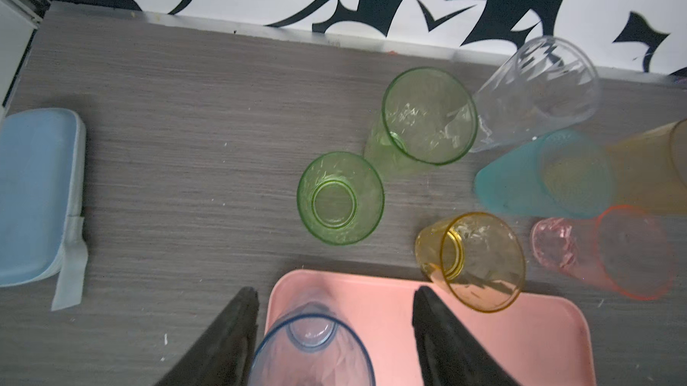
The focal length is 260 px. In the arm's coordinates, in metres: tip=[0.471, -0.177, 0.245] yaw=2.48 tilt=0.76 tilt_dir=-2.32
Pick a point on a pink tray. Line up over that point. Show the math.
Pink tray: at (534, 336)
Spot straight below the gripper: (315, 259)
Offset right in the image ~ 0.266 m
Offset up in the image ~ -0.086 m
Image right, in the arm's axes = (cos(yaw), sin(yaw)) = (cos(2.48), sin(2.48)) = (-0.789, 0.614)
Image up, in the arm's axes = (-sin(yaw), cos(yaw)) = (-0.614, -0.789)
Move = offset right * image right + offset up * image up = 0.266 * (-0.789, 0.614) + (-0.086) * (-0.614, -0.789) = (-0.157, 0.231) m
Target = tip + move = (0.471, -0.177) + (-0.157, 0.231) = (0.314, 0.054) m
Length of the move = sqrt((-0.157)**2 + 0.231**2) = 0.279 m
Already lined up (within 0.02 m)? 0.279 >= 0.02, so no
